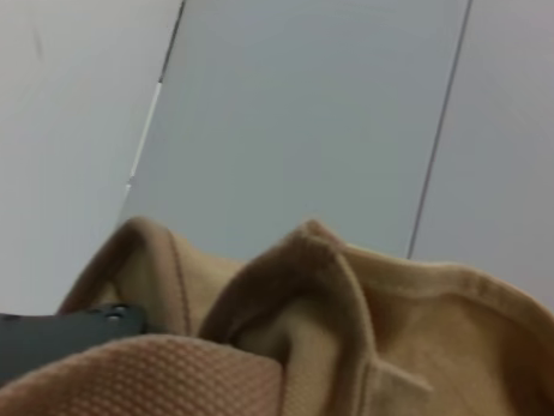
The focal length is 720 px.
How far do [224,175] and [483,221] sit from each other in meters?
0.281

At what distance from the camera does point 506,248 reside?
0.581 metres

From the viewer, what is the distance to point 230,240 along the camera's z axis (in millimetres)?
732

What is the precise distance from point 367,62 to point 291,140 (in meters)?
0.105

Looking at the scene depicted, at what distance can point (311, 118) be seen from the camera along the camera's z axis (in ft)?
2.354

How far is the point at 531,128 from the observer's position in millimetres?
595

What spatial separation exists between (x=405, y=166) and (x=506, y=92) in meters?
0.102

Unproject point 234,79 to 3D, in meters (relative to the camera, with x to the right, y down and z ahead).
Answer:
(-0.047, -0.140, 0.791)

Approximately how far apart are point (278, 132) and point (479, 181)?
0.709ft

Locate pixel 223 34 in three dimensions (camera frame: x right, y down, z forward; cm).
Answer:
(-6.0, -19.7, 82.0)

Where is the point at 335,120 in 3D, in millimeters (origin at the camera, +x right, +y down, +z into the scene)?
(56, -85, 701)

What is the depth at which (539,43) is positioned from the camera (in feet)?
2.000

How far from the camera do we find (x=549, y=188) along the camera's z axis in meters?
0.575

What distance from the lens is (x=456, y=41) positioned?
25.67 inches

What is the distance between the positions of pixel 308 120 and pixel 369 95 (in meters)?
0.067

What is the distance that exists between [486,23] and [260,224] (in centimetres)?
27.7

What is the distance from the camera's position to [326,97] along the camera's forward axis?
71.4 cm

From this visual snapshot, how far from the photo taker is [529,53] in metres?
0.612
